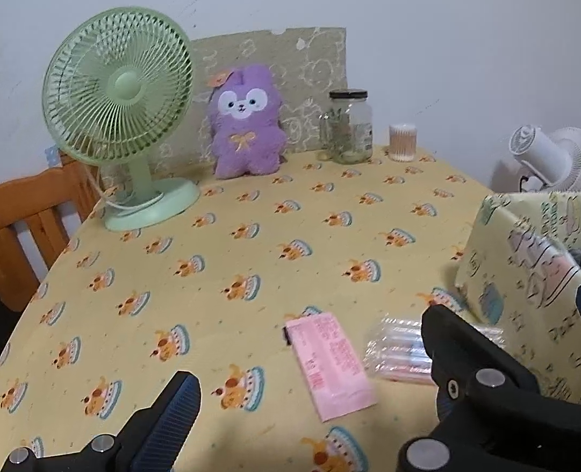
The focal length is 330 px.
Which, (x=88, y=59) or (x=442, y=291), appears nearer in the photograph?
(x=442, y=291)

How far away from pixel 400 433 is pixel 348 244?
0.225 meters

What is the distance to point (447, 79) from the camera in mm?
674

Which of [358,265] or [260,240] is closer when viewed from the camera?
[358,265]

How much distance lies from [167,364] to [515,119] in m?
0.983

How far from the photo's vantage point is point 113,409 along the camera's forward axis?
20.0cm

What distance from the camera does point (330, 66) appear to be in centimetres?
63.8

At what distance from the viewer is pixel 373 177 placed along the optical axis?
543mm

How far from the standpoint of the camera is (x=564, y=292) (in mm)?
138

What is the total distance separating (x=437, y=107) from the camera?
706 millimetres

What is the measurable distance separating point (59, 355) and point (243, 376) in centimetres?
19.8

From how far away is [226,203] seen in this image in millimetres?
506

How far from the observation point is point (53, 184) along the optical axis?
600mm

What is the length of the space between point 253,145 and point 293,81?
0.625 feet

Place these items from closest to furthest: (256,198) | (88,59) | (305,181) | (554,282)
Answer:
(554,282), (88,59), (256,198), (305,181)

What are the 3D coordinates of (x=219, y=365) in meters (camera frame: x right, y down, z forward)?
(-0.055, 0.096, 0.233)

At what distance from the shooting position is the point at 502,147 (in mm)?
774

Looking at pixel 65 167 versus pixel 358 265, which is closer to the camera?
pixel 358 265

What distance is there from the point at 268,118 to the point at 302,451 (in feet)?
1.778

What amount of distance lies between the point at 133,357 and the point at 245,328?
0.103m

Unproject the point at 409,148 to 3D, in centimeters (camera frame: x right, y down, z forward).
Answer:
(23.3, -18.1, 61.6)

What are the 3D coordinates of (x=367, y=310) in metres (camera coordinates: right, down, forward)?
(0.065, 0.062, 0.269)

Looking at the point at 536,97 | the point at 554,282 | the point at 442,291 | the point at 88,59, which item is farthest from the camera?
the point at 536,97
